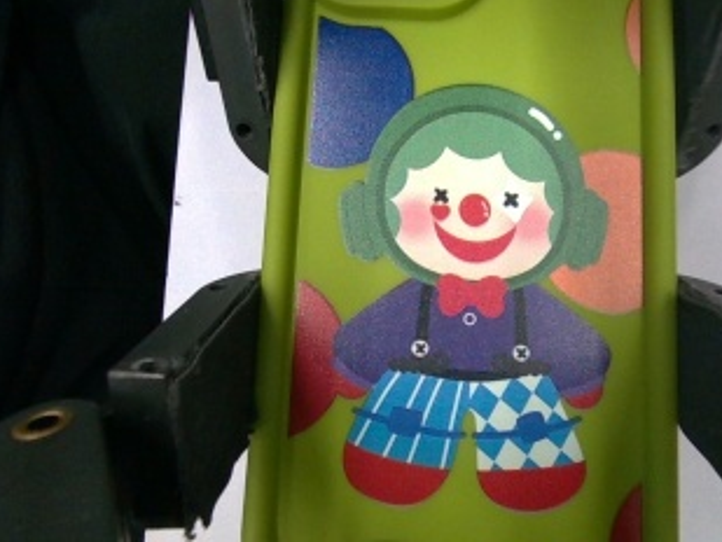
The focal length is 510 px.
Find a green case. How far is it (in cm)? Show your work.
Position in the image: (468, 370)
Edges: (265, 261), (674, 261)
Size in pixels = 674 − 265 = 409 px
True size ≈ 6.4 cm
Distance from the camera = focal length × true size ÷ size in pixels = 510 × 6.4 ÷ 409 = 8.0 cm
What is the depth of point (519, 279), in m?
0.080
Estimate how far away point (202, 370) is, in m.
0.061
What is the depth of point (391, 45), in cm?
8.5
